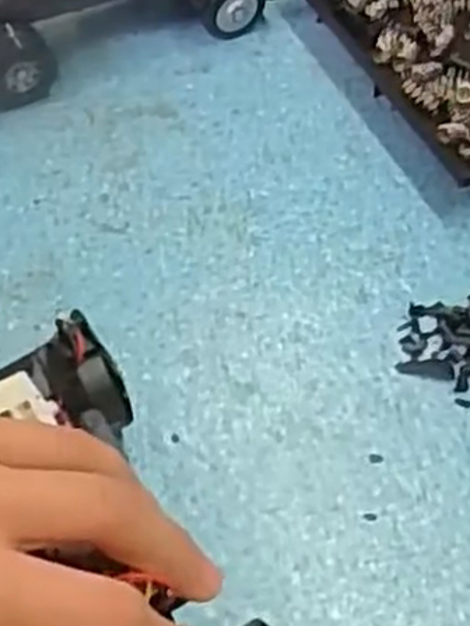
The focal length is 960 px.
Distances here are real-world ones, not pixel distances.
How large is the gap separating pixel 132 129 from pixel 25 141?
0.046 meters

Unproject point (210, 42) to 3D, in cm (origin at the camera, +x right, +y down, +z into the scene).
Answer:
(-1.2, -13.0, 45.3)

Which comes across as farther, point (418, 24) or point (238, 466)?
point (418, 24)

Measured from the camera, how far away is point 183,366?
1.163 ft

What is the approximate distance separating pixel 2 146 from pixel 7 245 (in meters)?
0.054

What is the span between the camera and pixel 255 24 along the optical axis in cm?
46.0

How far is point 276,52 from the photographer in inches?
17.96

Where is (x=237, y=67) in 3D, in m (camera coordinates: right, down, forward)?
(0.001, -0.116, 0.448)

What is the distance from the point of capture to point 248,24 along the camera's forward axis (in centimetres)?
45.1

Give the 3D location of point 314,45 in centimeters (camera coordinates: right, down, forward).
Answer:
(3.9, -13.1, 46.0)

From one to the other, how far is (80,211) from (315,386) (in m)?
0.120

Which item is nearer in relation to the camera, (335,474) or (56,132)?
(335,474)

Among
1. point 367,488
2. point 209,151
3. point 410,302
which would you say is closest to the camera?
point 367,488

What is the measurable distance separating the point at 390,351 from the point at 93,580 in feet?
0.542

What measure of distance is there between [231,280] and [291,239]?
1.26 inches

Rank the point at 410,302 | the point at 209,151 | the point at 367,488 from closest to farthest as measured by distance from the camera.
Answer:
the point at 367,488 → the point at 410,302 → the point at 209,151

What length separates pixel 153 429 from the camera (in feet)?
1.116

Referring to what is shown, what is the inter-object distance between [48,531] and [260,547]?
9.9 centimetres

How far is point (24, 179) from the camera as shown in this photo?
15.67 inches

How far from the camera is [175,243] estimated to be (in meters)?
0.385

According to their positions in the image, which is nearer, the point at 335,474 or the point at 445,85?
the point at 335,474

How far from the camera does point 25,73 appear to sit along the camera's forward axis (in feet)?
1.350

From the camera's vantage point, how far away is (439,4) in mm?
470
